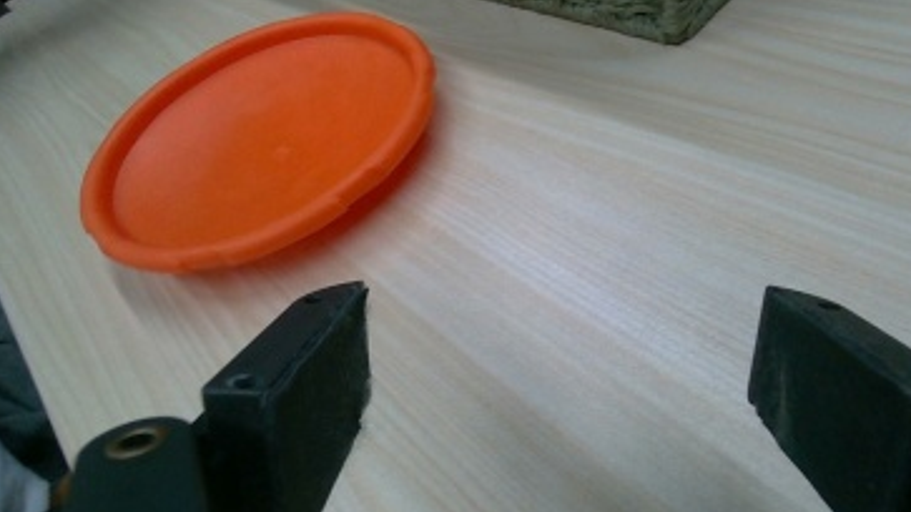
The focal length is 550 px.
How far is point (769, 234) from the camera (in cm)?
15.3
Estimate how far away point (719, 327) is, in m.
0.14
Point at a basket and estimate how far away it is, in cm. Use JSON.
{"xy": [656, 6], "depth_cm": 20.3}
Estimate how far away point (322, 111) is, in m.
0.24
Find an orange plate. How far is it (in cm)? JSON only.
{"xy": [274, 129], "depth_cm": 24.1}
